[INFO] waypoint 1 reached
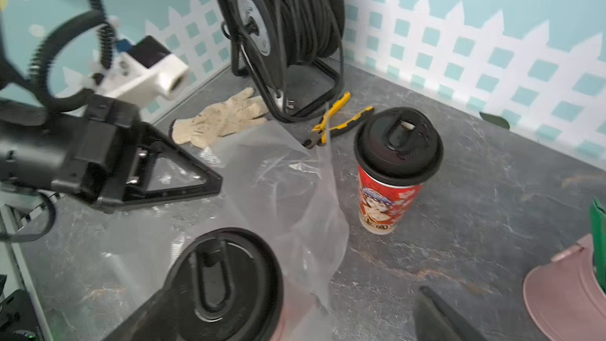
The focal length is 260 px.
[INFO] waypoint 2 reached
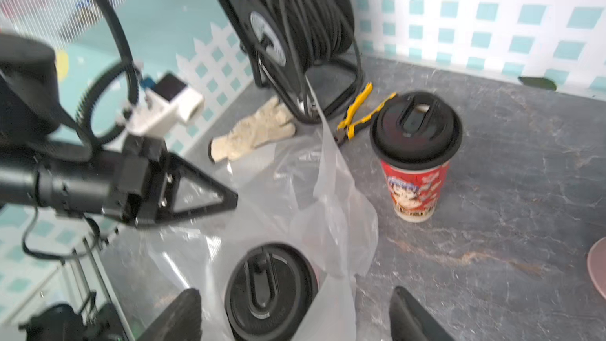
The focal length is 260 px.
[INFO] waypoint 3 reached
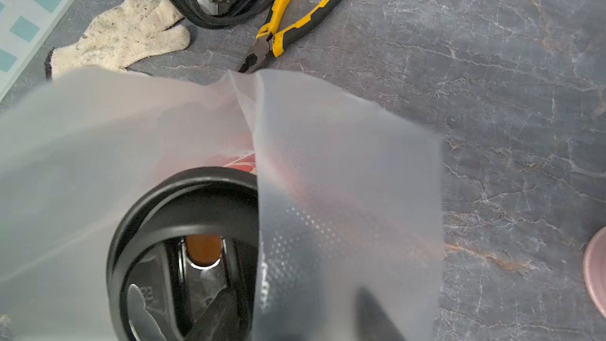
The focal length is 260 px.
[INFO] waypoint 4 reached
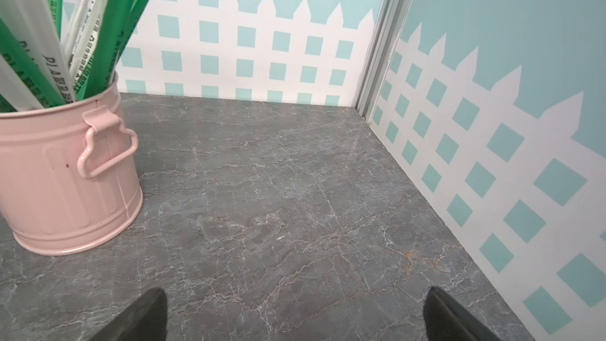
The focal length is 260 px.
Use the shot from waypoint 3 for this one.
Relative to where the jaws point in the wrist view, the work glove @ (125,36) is 6.7 cm up.
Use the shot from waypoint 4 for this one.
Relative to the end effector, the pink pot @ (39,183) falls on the left.
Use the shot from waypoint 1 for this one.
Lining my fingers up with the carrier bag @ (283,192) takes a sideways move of 2.3 cm left.
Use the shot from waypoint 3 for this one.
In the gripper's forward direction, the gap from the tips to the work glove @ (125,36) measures 33.1 cm.
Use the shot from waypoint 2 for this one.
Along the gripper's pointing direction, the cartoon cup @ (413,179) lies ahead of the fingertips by 18.4 cm.
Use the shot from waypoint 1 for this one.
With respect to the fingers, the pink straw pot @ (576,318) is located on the right.
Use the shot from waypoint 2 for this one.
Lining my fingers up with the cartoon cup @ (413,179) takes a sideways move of 12.5 cm right.
